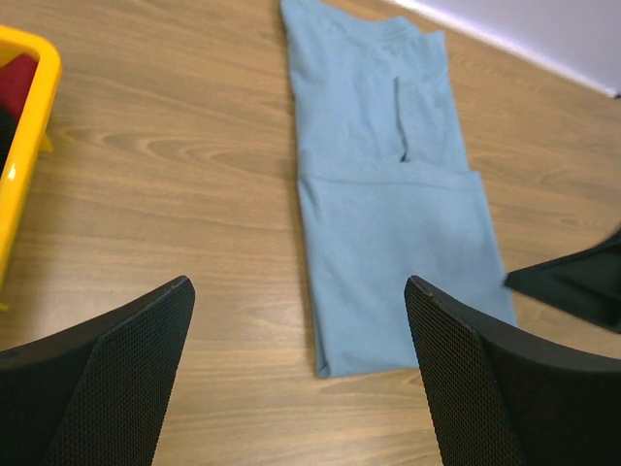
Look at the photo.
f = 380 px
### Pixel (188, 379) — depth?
It's about 297 millimetres away.

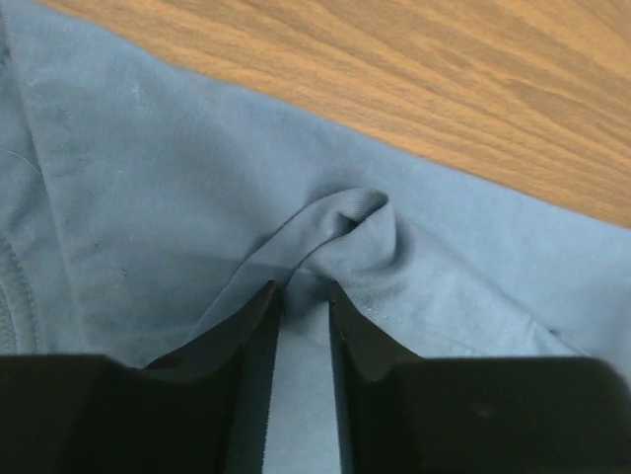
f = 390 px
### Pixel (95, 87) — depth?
It's about 109 millimetres away.

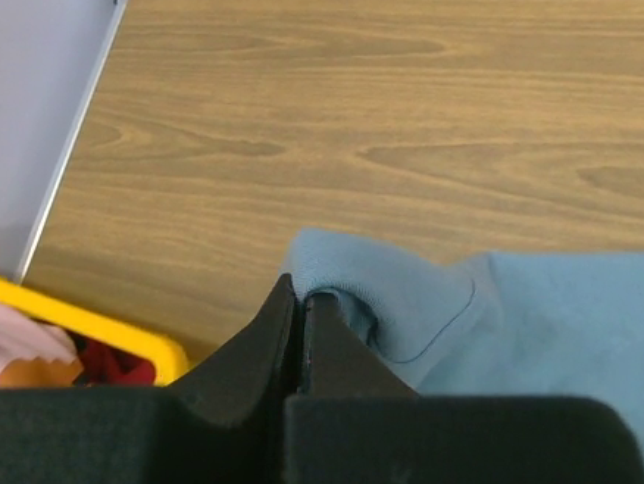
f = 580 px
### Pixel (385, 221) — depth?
It's about 326 millimetres away.

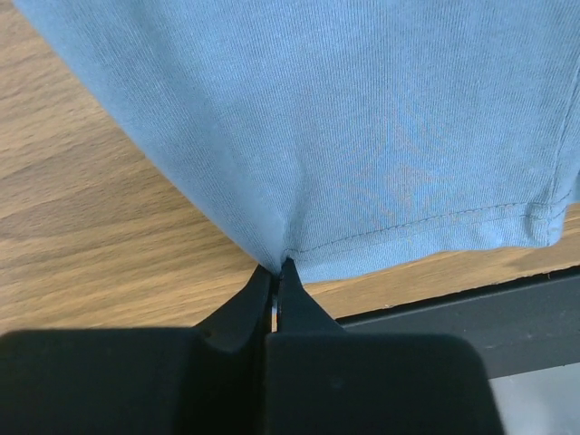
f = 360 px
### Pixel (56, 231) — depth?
It's about 128 millimetres away.

